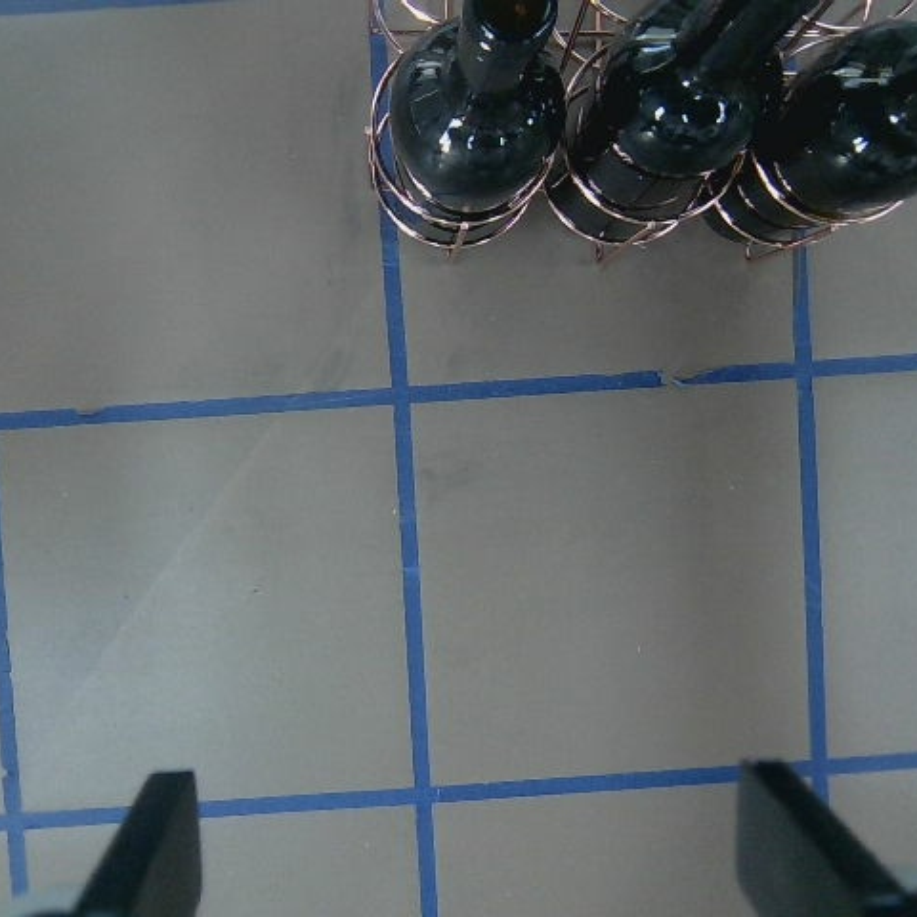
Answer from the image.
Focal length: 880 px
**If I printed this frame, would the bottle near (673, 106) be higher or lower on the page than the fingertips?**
higher

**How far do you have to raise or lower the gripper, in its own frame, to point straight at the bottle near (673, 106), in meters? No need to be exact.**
0.18 meters up

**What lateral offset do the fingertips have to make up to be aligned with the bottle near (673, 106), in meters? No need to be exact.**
0.09 meters right

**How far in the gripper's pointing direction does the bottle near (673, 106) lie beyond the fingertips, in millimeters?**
193 millimeters

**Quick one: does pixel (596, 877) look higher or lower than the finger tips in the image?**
lower

